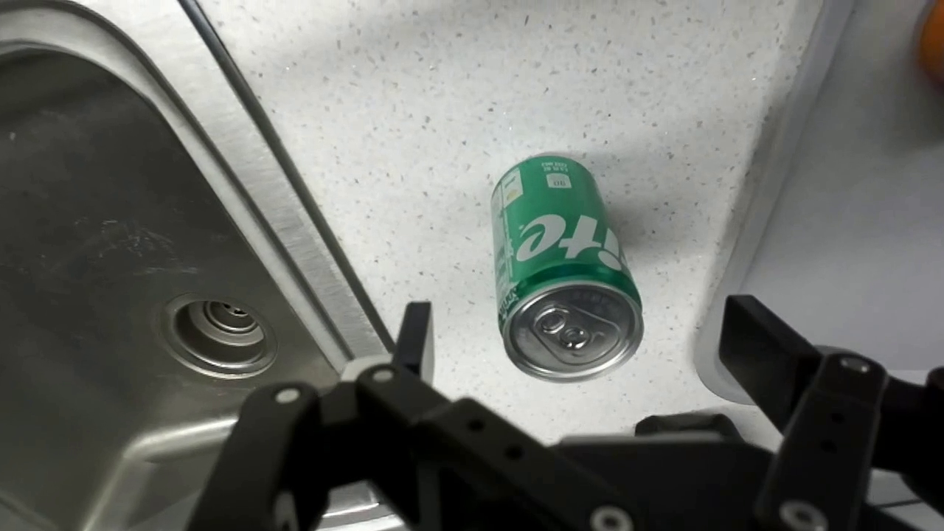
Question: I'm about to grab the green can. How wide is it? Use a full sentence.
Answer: The estimated width of the green can is 5 centimetres.

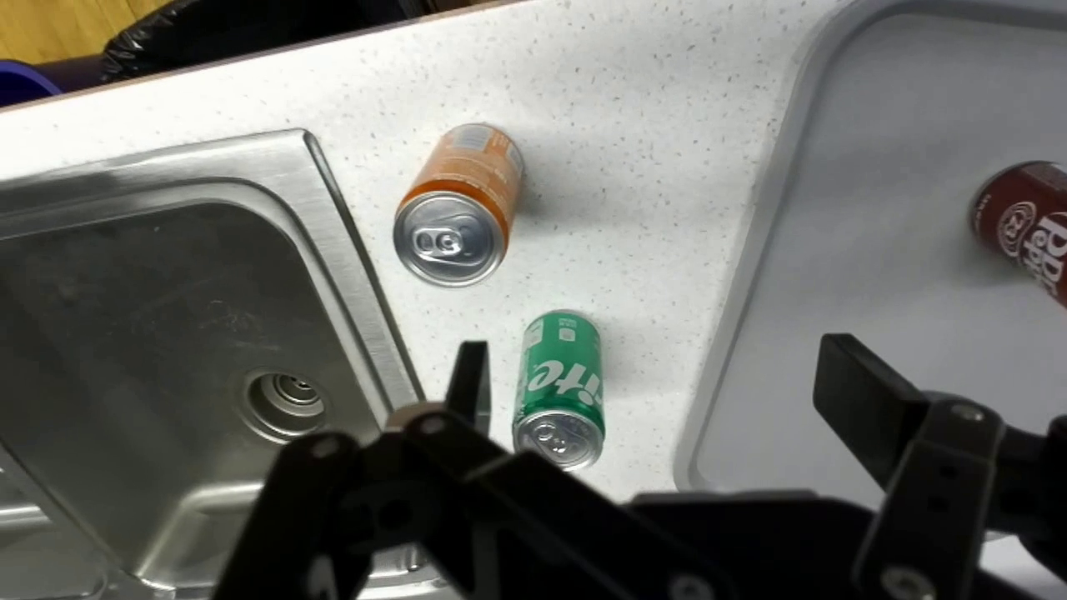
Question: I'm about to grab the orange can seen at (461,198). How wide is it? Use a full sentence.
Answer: The estimated width of the orange can seen at (461,198) is 5 centimetres.

